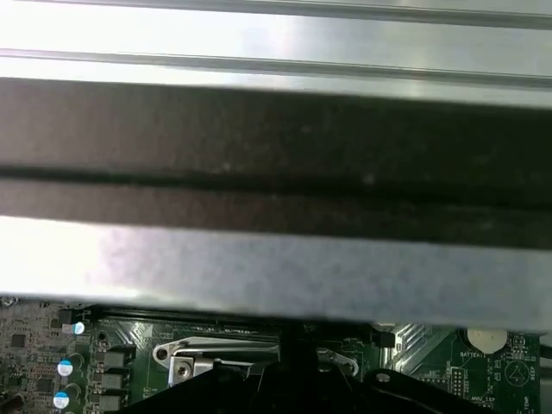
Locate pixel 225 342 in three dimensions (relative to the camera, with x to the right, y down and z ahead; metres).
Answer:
(-0.025, 0.066, 0.172)

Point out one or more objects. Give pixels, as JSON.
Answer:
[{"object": "case wall", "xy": [276, 172]}]

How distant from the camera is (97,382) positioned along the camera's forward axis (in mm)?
172

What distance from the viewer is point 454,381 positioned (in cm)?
17.1

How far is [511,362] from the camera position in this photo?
0.564 ft

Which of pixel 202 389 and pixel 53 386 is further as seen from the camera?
pixel 53 386

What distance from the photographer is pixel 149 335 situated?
0.573 feet

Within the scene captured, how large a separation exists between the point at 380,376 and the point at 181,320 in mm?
104

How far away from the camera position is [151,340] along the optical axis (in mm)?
174

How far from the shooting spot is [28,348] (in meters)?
0.17

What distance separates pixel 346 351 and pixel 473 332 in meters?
0.06

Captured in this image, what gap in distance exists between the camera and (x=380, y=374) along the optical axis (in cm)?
10.6

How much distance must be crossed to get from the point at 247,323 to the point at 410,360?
8.5 centimetres

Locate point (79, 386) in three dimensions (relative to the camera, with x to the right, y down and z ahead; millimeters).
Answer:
(-100, 89, 172)

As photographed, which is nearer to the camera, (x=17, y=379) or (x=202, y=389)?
(x=202, y=389)

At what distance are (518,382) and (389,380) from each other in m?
0.12

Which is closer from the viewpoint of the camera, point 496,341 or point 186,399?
point 186,399

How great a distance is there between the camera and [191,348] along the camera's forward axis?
0.17m
